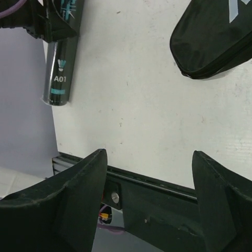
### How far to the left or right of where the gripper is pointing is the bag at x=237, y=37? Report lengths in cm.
11.5 to the right

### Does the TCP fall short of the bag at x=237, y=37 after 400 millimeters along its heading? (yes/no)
no

